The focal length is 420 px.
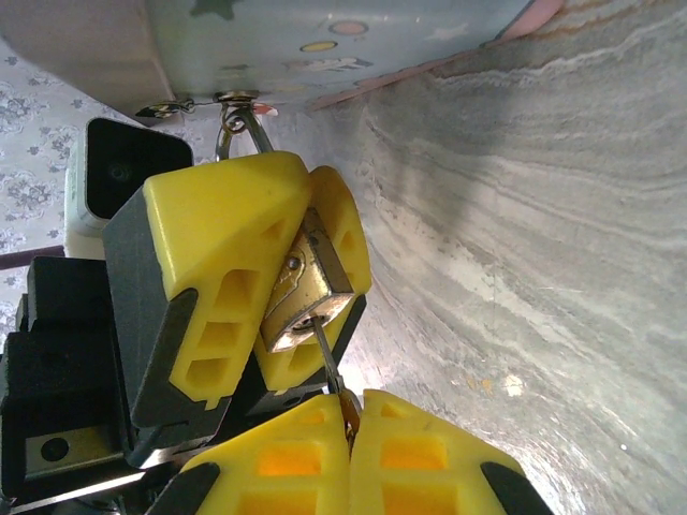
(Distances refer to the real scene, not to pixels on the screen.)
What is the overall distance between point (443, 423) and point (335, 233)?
0.163ft

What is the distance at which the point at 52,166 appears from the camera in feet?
1.85

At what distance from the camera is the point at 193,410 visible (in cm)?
9.6

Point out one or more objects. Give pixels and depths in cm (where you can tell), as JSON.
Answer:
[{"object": "small brass padlock", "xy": [307, 289], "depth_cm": 9.2}, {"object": "key", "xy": [329, 359]}]

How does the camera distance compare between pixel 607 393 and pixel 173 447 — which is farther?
pixel 173 447

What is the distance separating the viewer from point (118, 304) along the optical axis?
0.326 feet

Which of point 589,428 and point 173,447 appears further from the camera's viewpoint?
point 173,447

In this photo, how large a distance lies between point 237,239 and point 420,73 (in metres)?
0.06

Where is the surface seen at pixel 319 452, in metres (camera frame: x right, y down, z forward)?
(-0.004, 0.032, 0.069)

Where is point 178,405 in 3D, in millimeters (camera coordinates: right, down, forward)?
(-37, 33, 93)

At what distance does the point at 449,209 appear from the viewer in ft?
0.34

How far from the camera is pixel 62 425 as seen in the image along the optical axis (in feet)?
0.34

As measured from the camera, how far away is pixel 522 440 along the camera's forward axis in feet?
0.30

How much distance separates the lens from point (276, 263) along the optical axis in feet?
0.31

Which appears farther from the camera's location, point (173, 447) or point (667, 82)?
point (173, 447)

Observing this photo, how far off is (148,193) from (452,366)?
0.09 m

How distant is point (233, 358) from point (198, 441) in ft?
0.09

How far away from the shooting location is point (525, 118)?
74 millimetres
